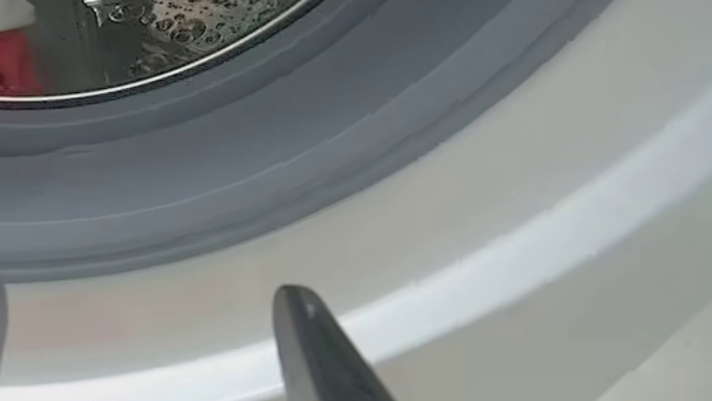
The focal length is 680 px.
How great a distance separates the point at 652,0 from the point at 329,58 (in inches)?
3.39

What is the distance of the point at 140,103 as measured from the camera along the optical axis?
21.6 centimetres

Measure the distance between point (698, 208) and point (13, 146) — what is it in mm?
231

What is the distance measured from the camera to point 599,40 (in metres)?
0.214

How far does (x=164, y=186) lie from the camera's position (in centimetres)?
19.5

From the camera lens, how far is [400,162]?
8.86 inches

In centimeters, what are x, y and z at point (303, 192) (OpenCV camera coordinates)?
(-1.6, -0.1, 21.4)

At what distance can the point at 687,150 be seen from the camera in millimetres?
243

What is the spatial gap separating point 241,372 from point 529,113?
0.137m

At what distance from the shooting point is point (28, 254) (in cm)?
18.9

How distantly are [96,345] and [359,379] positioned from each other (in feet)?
0.606

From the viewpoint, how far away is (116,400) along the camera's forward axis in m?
0.245

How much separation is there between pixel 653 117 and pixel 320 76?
0.105 metres

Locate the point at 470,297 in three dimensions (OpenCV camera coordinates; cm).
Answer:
(3.9, 3.6, 26.5)

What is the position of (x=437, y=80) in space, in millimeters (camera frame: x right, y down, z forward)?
(21, -32, 197)

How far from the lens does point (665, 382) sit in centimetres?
71.9

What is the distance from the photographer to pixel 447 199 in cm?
24.7

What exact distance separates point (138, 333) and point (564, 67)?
166 mm
